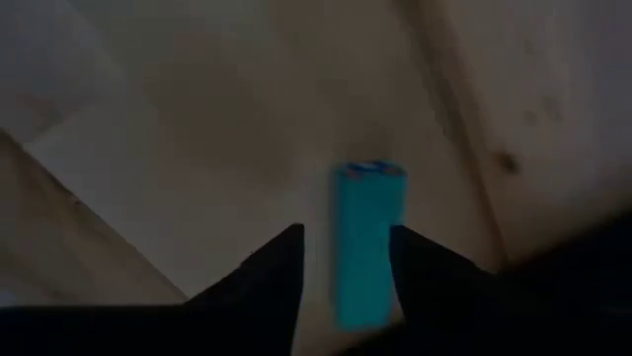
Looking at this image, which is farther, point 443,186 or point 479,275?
point 443,186

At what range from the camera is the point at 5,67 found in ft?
0.317

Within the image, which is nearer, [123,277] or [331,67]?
[331,67]

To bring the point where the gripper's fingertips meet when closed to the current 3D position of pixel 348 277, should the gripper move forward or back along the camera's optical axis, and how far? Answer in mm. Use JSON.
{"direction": "forward", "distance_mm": 24}

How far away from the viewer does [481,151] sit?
128mm

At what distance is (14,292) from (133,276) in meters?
0.047

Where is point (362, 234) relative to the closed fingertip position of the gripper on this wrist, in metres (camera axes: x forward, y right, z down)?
(0.011, 0.006, 0.002)

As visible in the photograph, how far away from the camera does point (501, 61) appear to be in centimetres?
11.4

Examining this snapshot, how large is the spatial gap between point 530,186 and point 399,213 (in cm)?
6.7

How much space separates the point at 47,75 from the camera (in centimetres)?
9.9

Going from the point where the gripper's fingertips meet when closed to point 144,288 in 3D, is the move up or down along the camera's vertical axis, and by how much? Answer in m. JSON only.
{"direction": "down", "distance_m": 0.028}

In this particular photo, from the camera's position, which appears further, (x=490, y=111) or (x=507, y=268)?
(x=507, y=268)

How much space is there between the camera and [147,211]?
0.122 meters

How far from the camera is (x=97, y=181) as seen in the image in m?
0.115

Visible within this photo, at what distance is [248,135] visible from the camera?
0.376ft

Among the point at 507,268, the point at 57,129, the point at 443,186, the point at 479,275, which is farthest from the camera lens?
the point at 507,268

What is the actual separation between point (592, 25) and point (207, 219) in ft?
0.516

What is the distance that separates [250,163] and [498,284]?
87 millimetres

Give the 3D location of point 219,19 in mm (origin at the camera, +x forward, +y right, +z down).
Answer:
(98, -31, -50)

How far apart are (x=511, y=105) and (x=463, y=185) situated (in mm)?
36

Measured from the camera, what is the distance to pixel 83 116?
0.105m

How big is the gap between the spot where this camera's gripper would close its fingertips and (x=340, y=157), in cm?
3.0

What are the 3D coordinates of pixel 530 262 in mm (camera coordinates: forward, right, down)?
(156, 105, 40)

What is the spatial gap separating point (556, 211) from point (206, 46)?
0.162m

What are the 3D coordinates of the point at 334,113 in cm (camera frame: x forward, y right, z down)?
(11.5, 0.6, -2.4)

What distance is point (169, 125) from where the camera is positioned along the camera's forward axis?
110 millimetres

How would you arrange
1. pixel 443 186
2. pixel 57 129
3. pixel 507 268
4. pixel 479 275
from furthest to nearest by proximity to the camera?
pixel 507 268 > pixel 443 186 > pixel 57 129 > pixel 479 275
